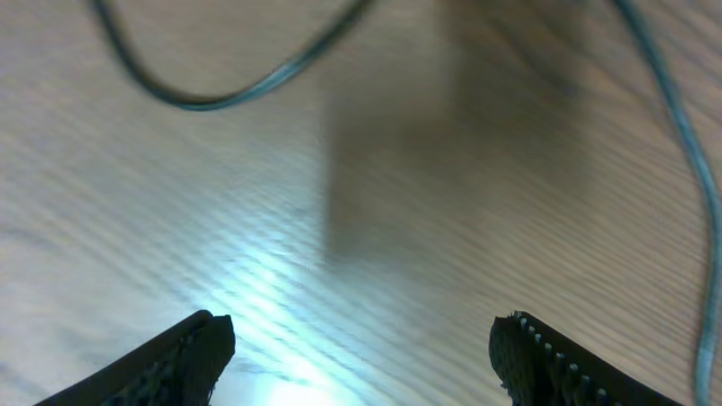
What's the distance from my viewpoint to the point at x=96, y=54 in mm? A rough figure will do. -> 167
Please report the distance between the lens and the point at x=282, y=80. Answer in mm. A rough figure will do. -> 169
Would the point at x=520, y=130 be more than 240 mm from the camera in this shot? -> No
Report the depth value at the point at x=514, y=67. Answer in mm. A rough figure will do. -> 170
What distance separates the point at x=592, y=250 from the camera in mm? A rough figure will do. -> 177
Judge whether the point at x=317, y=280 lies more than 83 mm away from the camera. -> Yes
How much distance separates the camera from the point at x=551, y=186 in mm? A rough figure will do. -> 174
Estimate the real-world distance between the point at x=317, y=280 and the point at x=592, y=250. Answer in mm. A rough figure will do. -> 135
